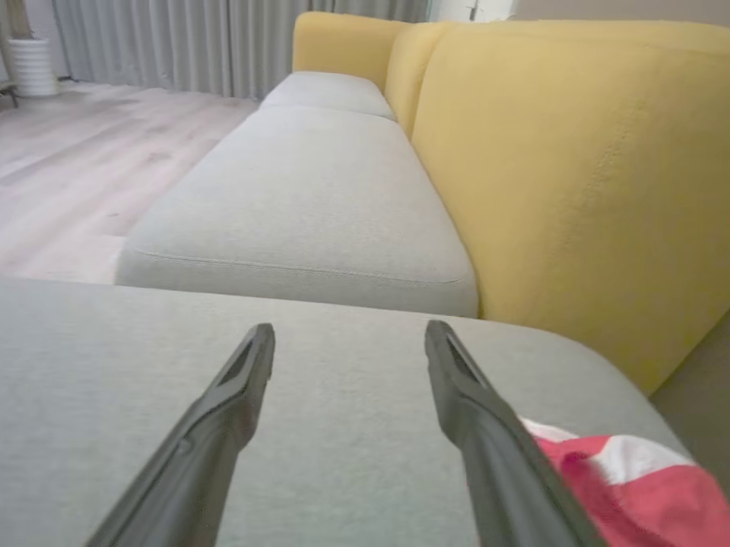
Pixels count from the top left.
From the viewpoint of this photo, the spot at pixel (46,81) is 255.3 centimetres away.
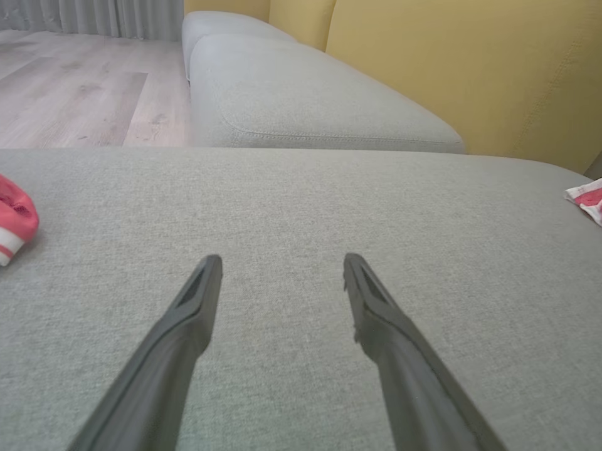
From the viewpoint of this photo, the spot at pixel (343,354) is 15.7 centimetres away.
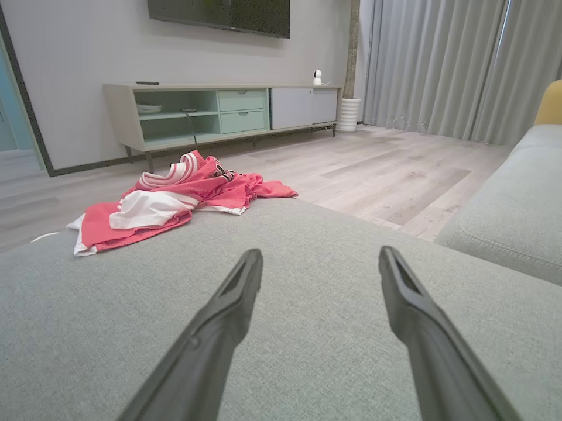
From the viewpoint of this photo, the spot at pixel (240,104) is 225.0 centimetres away.
